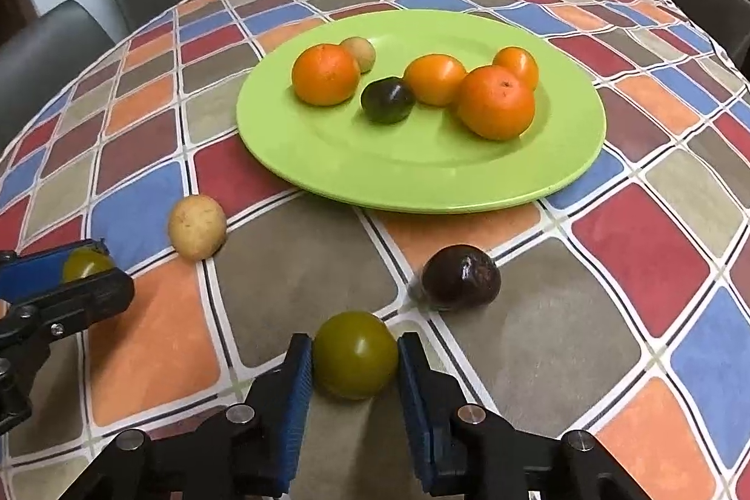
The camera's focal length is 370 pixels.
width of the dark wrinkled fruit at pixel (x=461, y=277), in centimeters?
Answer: About 3.0 centimeters, judging by the image.
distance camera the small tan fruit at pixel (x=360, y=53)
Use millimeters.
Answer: It's about 216 millimeters away.
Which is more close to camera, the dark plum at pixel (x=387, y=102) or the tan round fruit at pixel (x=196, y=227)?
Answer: The tan round fruit is nearer the lens.
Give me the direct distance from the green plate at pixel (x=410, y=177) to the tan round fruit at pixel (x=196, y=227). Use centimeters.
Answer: 9.4 centimeters or so.
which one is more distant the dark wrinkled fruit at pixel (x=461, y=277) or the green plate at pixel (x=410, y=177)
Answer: The green plate lies farther out.
